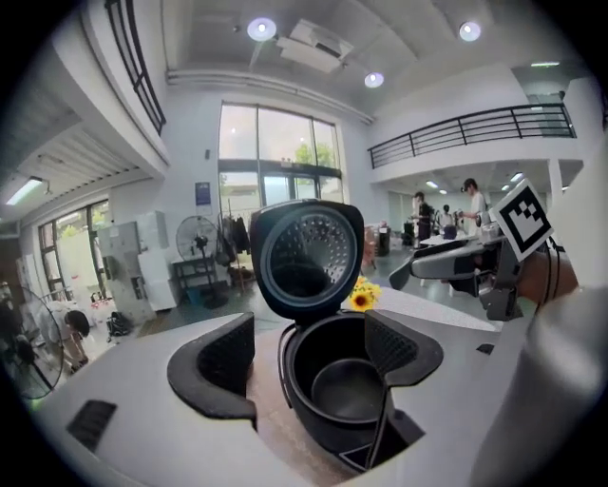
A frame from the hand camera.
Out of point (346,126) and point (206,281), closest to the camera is point (206,281).
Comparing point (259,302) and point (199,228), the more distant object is point (199,228).
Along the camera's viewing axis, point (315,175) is 389 cm out.
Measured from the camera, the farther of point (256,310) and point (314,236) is point (256,310).
